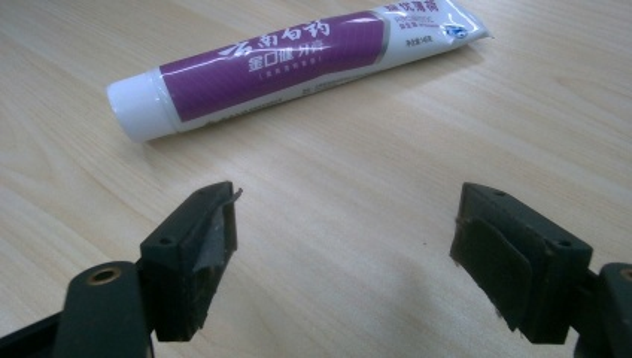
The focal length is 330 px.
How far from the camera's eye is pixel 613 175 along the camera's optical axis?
15.0 centimetres

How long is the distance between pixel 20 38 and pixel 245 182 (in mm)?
182

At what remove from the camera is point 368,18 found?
0.16 meters

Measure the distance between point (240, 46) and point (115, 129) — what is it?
3.10 inches

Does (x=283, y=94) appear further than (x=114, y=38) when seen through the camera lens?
No

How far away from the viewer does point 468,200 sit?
0.300 feet

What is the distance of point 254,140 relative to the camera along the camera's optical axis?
0.525ft

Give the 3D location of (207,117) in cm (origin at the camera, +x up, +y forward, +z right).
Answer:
(2.8, 14.7, -4.9)

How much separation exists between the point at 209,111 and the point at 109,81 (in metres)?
0.08

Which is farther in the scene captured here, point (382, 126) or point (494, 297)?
point (382, 126)

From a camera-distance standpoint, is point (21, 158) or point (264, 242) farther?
point (21, 158)

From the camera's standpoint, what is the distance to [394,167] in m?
0.15

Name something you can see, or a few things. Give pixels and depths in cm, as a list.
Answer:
- toothpaste (291, 63): 14.9 cm

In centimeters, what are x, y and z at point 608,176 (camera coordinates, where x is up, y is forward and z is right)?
(0.1, 14.9, 13.6)

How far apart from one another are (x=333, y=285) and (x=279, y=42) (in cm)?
10.8

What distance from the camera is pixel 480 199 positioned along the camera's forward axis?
3.37 inches

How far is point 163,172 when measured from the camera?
15.1cm

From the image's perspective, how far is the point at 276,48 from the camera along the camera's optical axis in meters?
0.15
